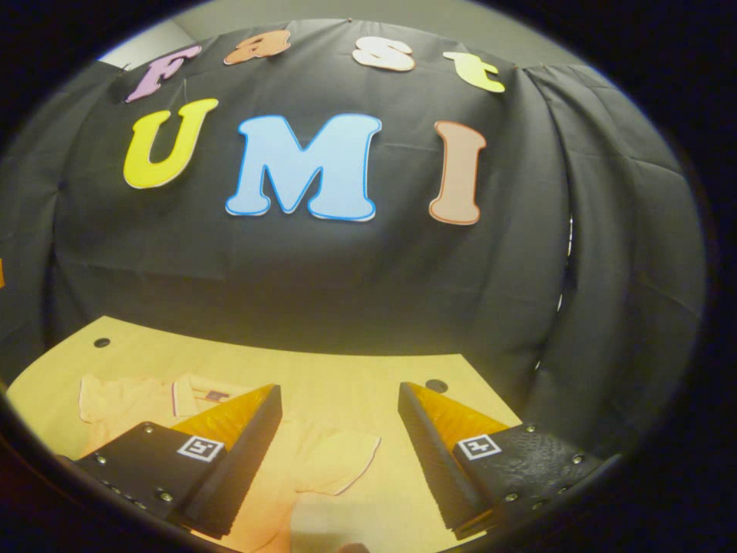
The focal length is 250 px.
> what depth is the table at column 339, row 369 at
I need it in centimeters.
51 centimeters
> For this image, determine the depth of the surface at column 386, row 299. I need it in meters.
0.59 meters
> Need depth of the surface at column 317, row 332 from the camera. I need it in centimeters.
58 centimeters
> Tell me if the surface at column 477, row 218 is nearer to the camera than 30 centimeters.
No
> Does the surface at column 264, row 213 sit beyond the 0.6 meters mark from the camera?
No
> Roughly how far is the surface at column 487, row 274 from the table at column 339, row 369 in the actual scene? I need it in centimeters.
46 centimeters
